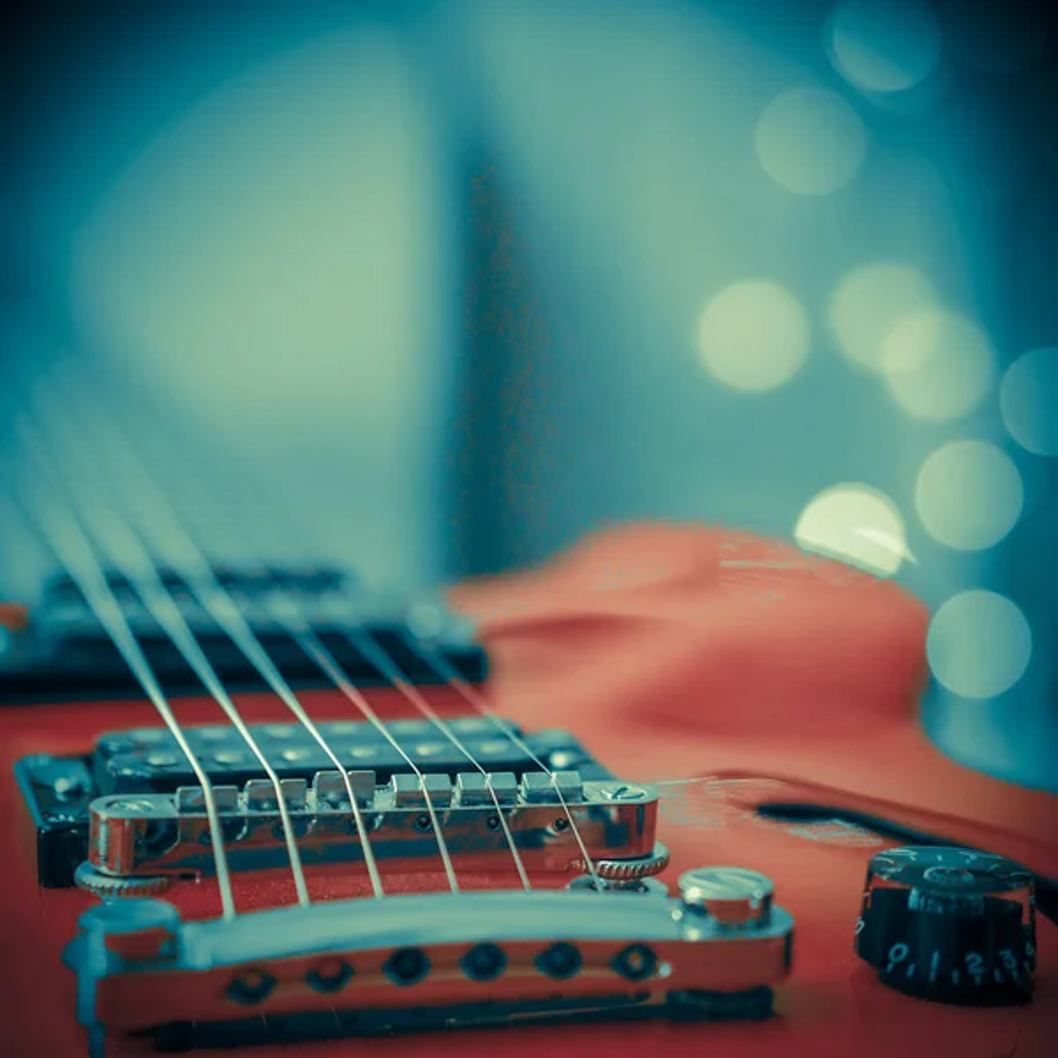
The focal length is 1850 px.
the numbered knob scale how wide 26 millimetres
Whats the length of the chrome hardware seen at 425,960 98 millimetres
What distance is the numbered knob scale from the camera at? 265 millimetres
